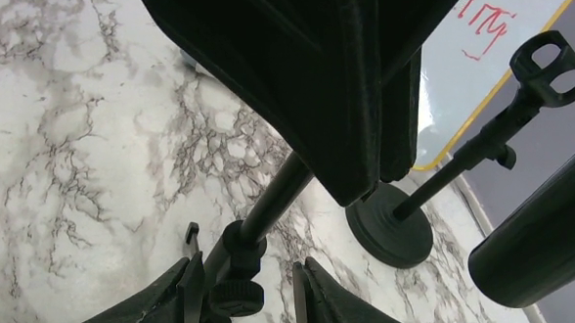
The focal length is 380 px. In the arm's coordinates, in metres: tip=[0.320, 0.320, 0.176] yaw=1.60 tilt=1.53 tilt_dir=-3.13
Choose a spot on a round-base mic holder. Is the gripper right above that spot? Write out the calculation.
Round-base mic holder: pixel (389, 232)
Going straight down, the gripper lands at: (250, 267)
Offset right in the picture ≈ 0.215 m
Offset up in the picture ≈ 0.167 m
Picture right, in the arm's axes = (cos(yaw), sin(yaw)) = (cos(1.60), sin(1.60)) = (-0.029, 1.000)
Picture up, in the arm's axes = (-sin(yaw), cos(yaw)) = (-1.000, -0.029)
Move = offset right × picture right + offset up × picture up = 0.215 × (-0.029, 1.000) + 0.167 × (-1.000, -0.029) = (-0.173, 0.210) m
Target = tip + move = (0.320, 0.320) + (-0.173, 0.210) = (0.147, 0.530) m
Distance to move = √((-0.173)² + 0.210²) = 0.272 m
Lined up (within 0.02 m)? 0.272 ≥ 0.02, so no
